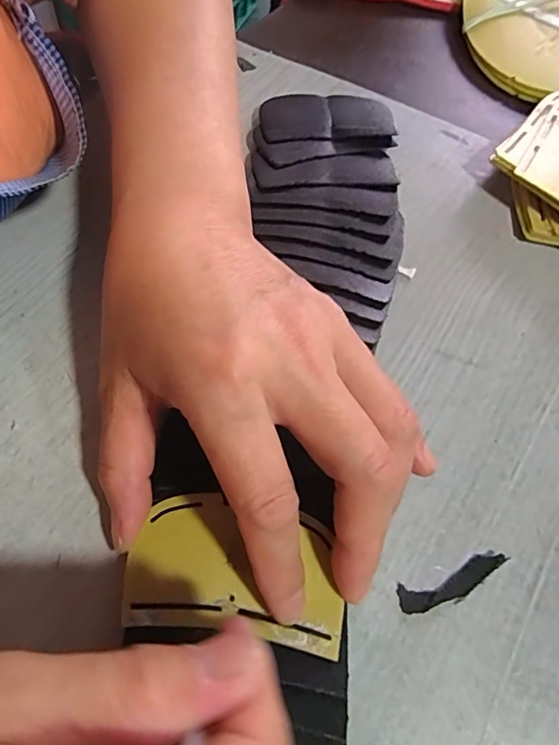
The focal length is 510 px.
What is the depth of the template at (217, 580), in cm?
18.2
